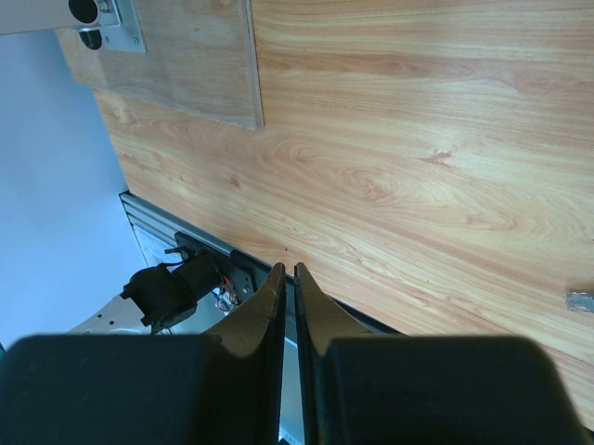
From the viewpoint of this photo, the loose grey plug @ (579, 299) is 9 in away.
From the viewpoint of this photo, the point at (448, 214) is 11 in away.
From the viewpoint of this photo, the point at (60, 47) is 24 in away.
From the viewpoint of this photo, the point at (164, 176) is 23 in away.
From the viewpoint of this photo, the point at (509, 84) is 8 in away.
From the viewpoint of this photo, the point at (41, 238) is 27 in away.
